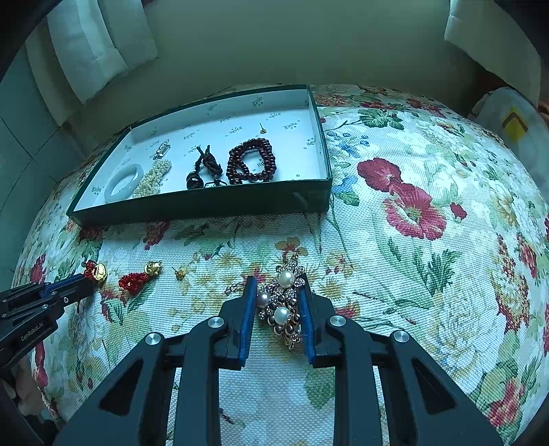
Please report the distance between the lens and the pearl brooch at (283, 304). Use centimetres. Leave out the unit.
10.8
camera to the point at (314, 372) distance pls
Use centimetres. Leave out the unit.
9.9
Which one is less deep in the scene, the point at (358, 137) or the point at (320, 56)?
point at (358, 137)
i need the depth for the point at (357, 178)
Use centimetres. Leave out the unit.
17.6
the depth at the point at (267, 162), in centimetres? Leave out the unit.
17.8
Estimate how far from the lens the point at (384, 114) is. Use centimetres. Leave out the unit.
24.7
How far away does the point at (443, 215) sit from the point where this was shot, in centimetres? Leave out the unit.
14.2
